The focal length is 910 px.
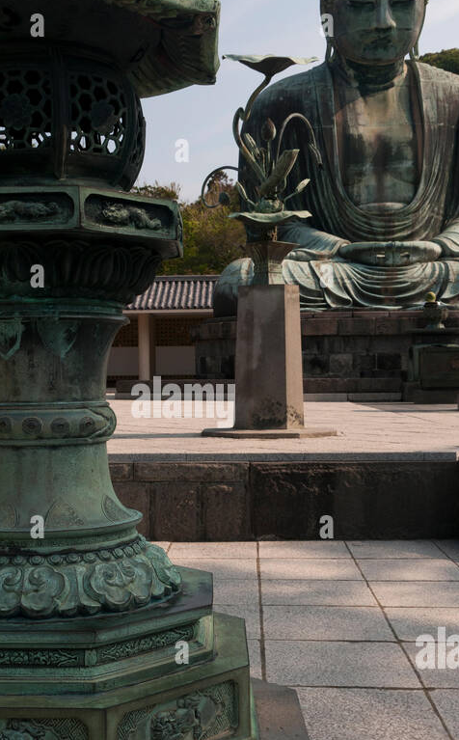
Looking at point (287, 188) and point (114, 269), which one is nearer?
point (114, 269)

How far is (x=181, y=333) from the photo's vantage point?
28.7 metres

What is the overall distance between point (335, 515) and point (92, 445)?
3.59 metres

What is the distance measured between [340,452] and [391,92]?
42.2 ft

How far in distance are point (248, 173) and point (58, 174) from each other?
380 inches

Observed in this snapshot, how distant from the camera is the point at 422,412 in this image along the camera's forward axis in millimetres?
11065

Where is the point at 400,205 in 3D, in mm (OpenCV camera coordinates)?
(3027, -2904, 16610)

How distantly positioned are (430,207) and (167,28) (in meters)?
15.3

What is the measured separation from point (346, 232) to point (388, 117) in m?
2.22

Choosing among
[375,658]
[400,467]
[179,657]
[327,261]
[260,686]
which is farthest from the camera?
[327,261]

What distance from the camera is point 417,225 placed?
54.5 ft

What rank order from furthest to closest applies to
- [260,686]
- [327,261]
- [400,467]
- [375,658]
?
[327,261] > [400,467] > [375,658] > [260,686]

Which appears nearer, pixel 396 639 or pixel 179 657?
pixel 179 657

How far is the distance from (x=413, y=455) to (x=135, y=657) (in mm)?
3834

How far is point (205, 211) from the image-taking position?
3581 cm

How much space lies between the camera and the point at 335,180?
16507 mm

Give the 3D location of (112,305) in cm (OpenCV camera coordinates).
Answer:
(-28, -15, 219)

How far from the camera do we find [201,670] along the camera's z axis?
6.40ft

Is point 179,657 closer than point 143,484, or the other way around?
point 179,657

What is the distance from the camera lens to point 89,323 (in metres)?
2.14

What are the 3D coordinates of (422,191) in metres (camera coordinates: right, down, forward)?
(3.44, -3.16, 16.73)

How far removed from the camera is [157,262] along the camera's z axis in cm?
232

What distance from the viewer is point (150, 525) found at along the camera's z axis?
5.52 meters
